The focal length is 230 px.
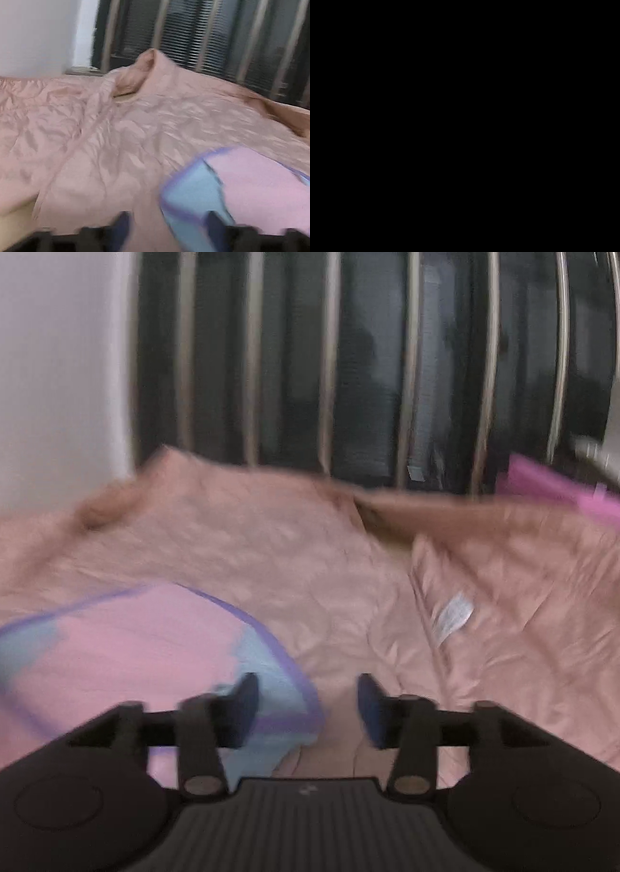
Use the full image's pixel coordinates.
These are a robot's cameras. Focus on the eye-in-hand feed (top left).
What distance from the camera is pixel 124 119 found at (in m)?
0.381

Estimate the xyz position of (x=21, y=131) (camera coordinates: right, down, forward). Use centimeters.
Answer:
(-19.6, 0.2, 29.9)

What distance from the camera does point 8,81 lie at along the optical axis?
355mm

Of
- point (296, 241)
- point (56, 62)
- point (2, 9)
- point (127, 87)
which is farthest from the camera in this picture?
point (56, 62)

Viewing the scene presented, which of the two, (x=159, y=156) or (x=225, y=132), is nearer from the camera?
(x=159, y=156)

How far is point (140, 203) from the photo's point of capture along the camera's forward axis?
219 mm

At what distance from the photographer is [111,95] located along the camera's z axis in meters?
0.401

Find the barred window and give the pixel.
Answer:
[230, 12]

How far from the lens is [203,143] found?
36.8 centimetres

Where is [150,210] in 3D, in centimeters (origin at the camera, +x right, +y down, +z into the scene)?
(-0.5, 8.1, 21.4)

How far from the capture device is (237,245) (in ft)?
0.241

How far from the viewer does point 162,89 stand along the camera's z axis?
0.551 metres

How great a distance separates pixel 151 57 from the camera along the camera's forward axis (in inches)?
22.50

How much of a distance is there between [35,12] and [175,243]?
50.7 centimetres

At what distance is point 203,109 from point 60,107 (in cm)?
30.1

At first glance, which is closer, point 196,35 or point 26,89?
point 26,89

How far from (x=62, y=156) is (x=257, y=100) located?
55.9 centimetres

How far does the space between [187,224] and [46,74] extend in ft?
1.735
